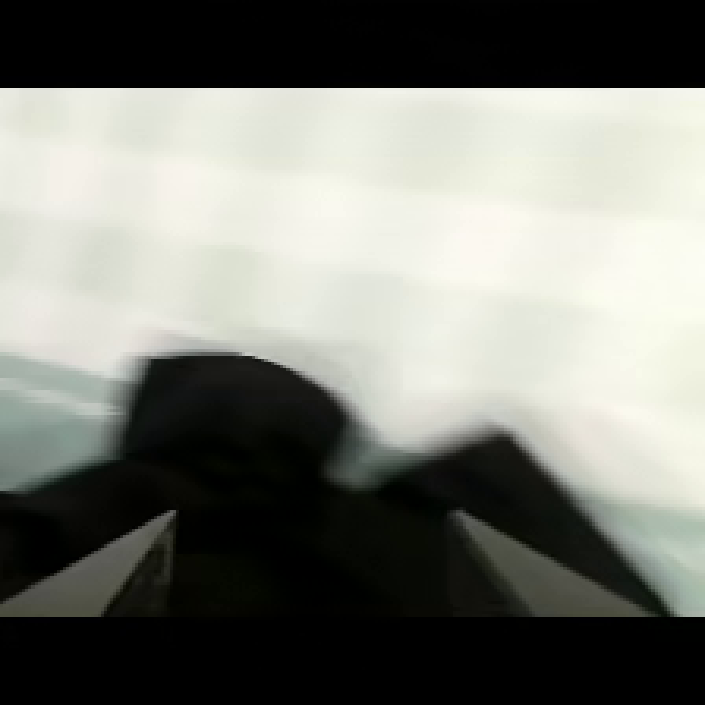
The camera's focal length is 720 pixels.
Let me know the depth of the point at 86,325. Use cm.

Approximately 41.1 cm.

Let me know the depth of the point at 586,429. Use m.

The camera is 0.311 m from the point at 586,429.

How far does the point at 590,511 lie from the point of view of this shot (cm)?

Roughly 31.4 cm.

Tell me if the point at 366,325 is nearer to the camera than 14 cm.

no

